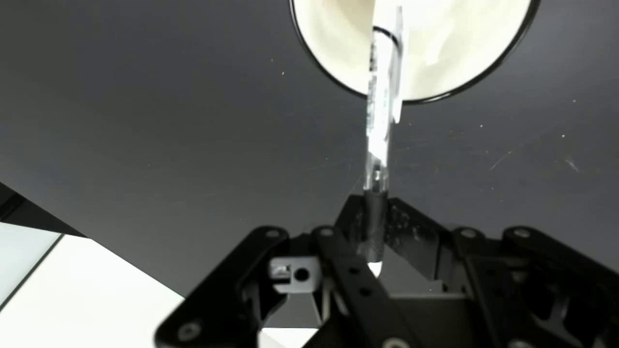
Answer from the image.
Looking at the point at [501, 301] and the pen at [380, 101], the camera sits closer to the point at [501, 301].
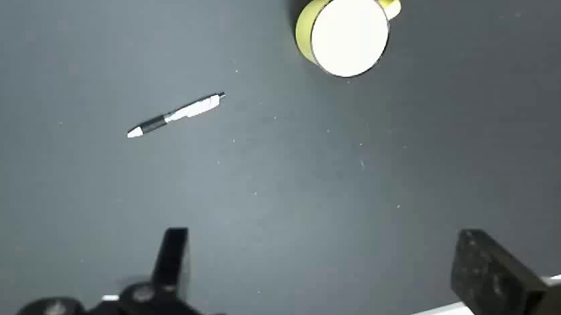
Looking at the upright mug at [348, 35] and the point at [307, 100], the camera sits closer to the upright mug at [348, 35].
